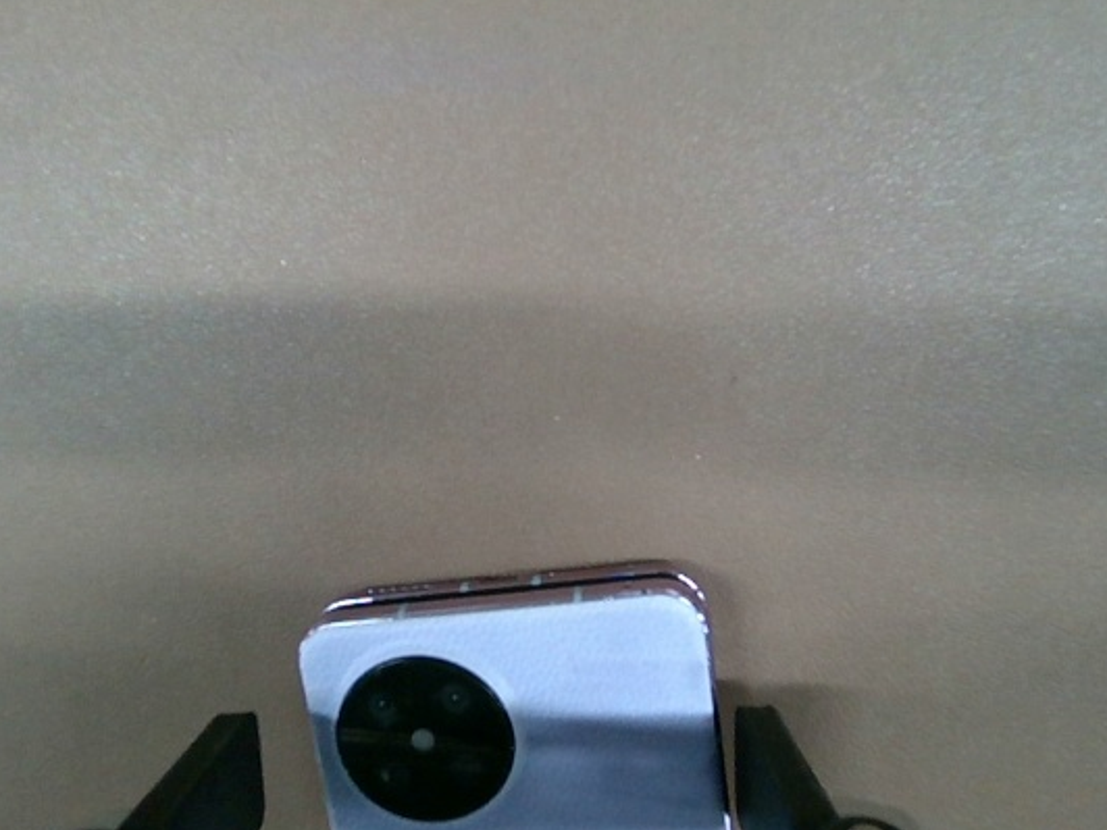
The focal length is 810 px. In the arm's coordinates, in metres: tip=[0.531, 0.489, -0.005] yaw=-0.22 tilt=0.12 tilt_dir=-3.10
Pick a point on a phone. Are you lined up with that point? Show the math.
Phone: at (517, 741)
Spot straight below the gripper: (499, 722)
Error right in the picture ~ 0.006 m
Error up in the picture ~ 0.009 m (measured in the arm's xy plane; from this camera angle, the point appears below the landing spot)
Picture right, in the arm's axes = (cos(yaw), sin(yaw)) = (cos(-0.22), sin(-0.22)) = (0.976, -0.218)
Picture up, in the arm's axes = (-sin(yaw), cos(yaw)) = (0.218, 0.976)
Move = error right * picture right + error up * picture up = 0.006 * (0.976, -0.218) + 0.009 * (0.218, 0.976) = (0.008, 0.007) m
New position = tip + move = (0.531, 0.489) + (0.008, 0.007) = (0.539, 0.496) m
Length of the move = sqrt(0.008**2 + 0.007**2) = 0.011 m
Lined up (within 0.02 m)? 0.011 < 0.02, so yes
